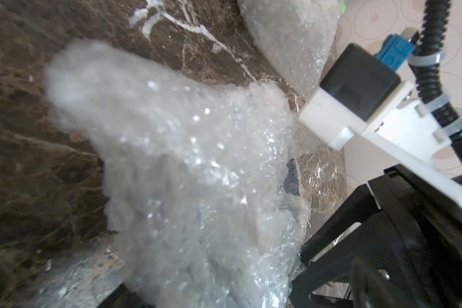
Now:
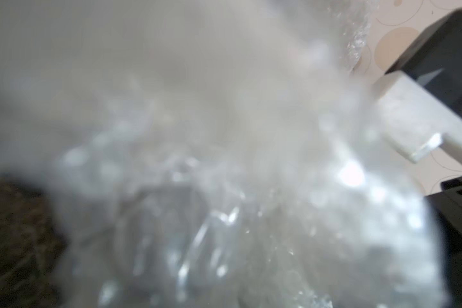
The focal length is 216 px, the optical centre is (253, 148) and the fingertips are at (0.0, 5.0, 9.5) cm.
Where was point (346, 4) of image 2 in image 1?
[305, 33]
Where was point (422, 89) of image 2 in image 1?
[332, 97]
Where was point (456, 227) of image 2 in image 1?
[377, 198]
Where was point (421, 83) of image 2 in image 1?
[331, 94]
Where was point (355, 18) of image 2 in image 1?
[313, 43]
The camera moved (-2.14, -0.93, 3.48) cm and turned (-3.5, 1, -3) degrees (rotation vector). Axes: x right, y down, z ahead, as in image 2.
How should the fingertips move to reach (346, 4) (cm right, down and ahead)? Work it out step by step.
Match in image 1: (305, 33)
Lens distortion: small
Without the rotation = (305, 33) rotated by (3.5, -1, 3) degrees = (309, 19)
Parallax in x = 309 - 346 = -37 px
Pixels from centre = 309 - 253 = 56 px
Depth = (focal length * move right - pixels from centre * move ahead) / parallax = (216 * (-2.14) - 56 * 3.48) / (-37) = (-462.24 - 194.88) / (-37) = -657.12 / (-37) = 17.8 cm
Right of the camera ≈ 7.7 cm
Down from the camera ≈ -11.1 cm
From the fingertips = (right, down, depth) - fingertips = (7.7, -11.1, 17.8) - (0.0, 5.0, 9.5) = (7.7, -16.1, 8.3) cm
Between the fingers? no
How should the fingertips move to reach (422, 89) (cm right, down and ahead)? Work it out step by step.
Match in image 1: (332, 97)
Lens distortion: small
Without the rotation = (332, 97) rotated by (3.5, -1, 3) degrees = (332, 87)
Parallax in x = 332 - 422 = -90 px
Pixels from centre = 332 - 253 = 79 px
Depth = (focal length * move right - pixels from centre * move ahead) / parallax = (216 * (-2.14) - 79 * 3.48) / (-90) = (-462.24 - 274.92) / (-90) = -737.16 / (-90) = 8.2 cm
Right of the camera = (x - centre x) * depth / focal length = (422 - 253) * 8.2 / 216 = 6.4 cm
Down from the camera = (y - centre y) * depth / focal length = (89 - 148) * 8.2 / 216 = -2.2 cm
From the fingertips = (right, down, depth) - fingertips = (6.4, -2.2, 8.2) - (0.0, 5.0, 9.5) = (6.4, -7.2, -1.3) cm
Between the fingers? no
